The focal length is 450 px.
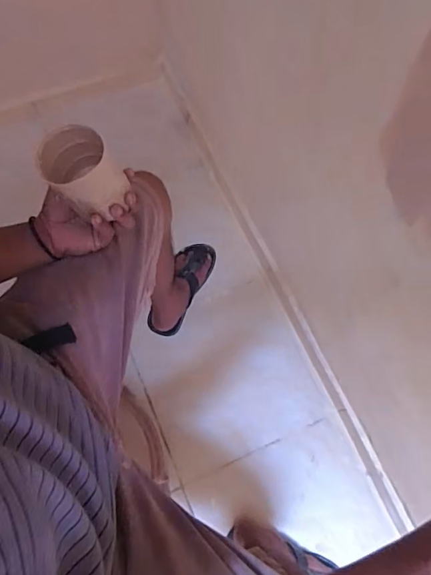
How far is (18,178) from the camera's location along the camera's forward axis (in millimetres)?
1444

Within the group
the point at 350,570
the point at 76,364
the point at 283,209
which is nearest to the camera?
the point at 350,570

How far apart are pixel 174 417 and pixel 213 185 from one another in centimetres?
60.6

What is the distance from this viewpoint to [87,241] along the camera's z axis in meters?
0.620

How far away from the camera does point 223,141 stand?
112.1cm

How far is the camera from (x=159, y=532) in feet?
1.738

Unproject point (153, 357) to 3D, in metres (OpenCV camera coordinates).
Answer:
(-0.158, 0.179, 1.134)

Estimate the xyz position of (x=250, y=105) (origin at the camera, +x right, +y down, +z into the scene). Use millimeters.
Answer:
(81, -420, 1030)

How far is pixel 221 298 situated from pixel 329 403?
0.381 meters

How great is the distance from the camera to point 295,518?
3.354 feet

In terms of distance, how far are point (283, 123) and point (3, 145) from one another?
886mm

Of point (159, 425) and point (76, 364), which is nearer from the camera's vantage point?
point (76, 364)

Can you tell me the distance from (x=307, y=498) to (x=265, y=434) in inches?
6.73

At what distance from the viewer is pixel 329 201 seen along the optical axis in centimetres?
107.7

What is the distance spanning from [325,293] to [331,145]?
0.353 m

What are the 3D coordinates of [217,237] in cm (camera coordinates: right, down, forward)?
(0.6, -13.7, 121.7)

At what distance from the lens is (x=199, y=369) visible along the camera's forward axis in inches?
44.50

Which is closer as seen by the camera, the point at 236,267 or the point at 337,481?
the point at 337,481

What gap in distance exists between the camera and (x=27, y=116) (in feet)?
4.424

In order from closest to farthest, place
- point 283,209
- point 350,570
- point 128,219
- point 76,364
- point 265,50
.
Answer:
point 350,570, point 76,364, point 128,219, point 265,50, point 283,209

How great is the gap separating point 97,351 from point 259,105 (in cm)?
71.1

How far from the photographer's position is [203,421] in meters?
1.084

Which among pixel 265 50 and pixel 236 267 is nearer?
pixel 265 50
